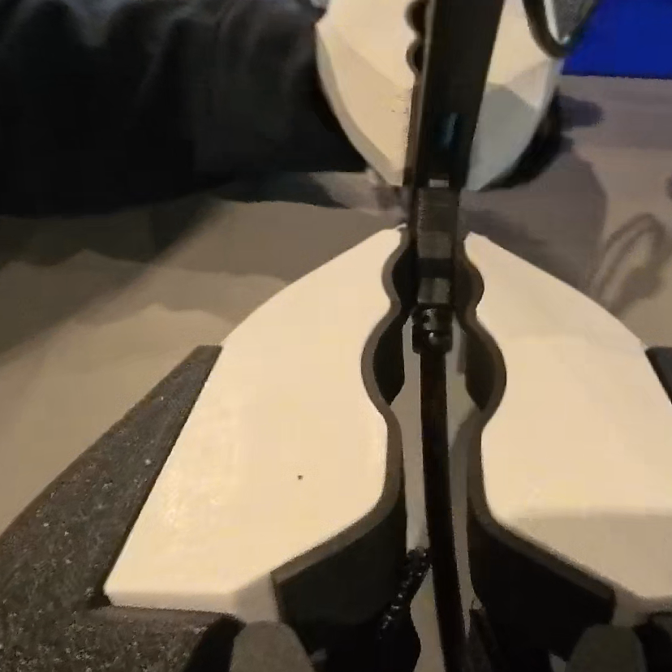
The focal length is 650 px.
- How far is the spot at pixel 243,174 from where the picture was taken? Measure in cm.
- Roughly 33.4 cm.
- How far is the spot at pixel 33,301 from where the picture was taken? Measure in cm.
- Roughly 30.5 cm.
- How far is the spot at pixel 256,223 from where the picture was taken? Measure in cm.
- Roughly 32.1 cm.
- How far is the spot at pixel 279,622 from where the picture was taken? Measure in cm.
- Roughly 6.7 cm.
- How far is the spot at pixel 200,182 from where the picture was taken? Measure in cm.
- Roughly 33.8 cm.
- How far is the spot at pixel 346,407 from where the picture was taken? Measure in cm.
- Roughly 8.5 cm.
